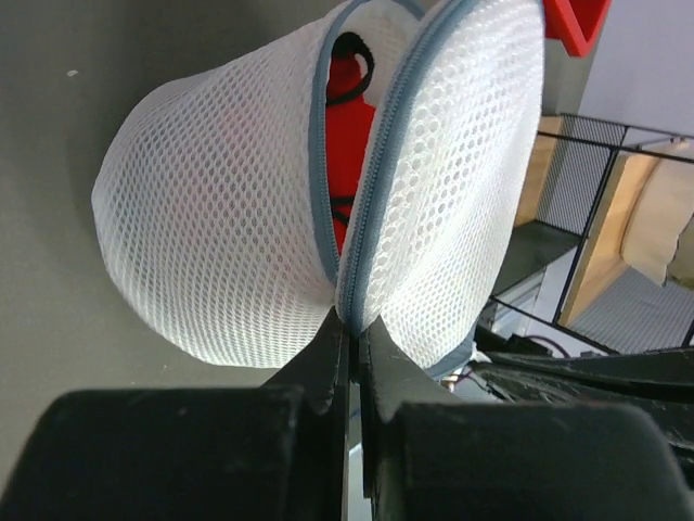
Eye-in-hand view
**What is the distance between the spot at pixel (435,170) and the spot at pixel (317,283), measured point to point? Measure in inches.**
distance from the spot at pixel (435,170) to the spot at pixel (317,283) is roughly 1.9 in

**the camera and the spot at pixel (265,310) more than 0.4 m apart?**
no

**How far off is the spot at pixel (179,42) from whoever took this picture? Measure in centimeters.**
The z-distance from the camera to the spot at pixel (179,42) is 22.2 cm.

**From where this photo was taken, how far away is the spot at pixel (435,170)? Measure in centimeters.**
In this image, the depth of the spot at pixel (435,170) is roughly 11.5 cm.

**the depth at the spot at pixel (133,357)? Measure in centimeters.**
The spot at pixel (133,357) sits 26.9 cm from the camera.

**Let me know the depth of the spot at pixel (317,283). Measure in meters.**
In this image, the depth of the spot at pixel (317,283) is roughly 0.133 m.

